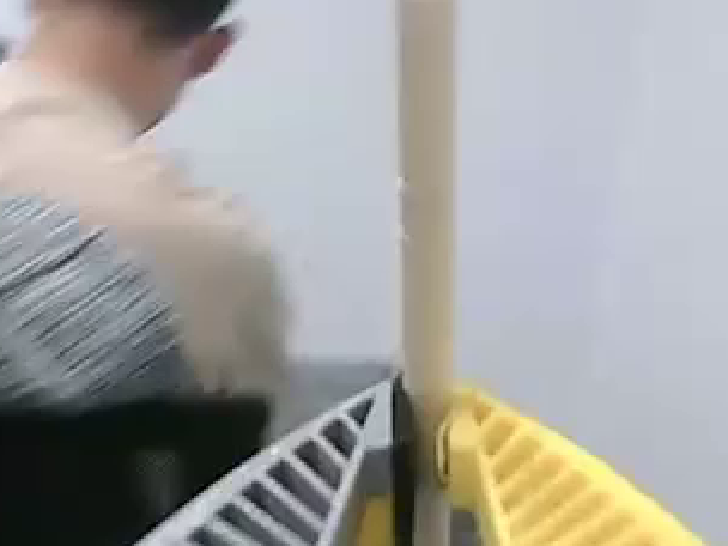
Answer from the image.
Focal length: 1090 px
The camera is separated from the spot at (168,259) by 63.9 cm.
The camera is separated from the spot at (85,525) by 63.7 cm.
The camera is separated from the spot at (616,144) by 142.4 cm.
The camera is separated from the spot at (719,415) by 121.6 cm.
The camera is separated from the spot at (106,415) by 61.8 cm.
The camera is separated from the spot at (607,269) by 145.3 cm.
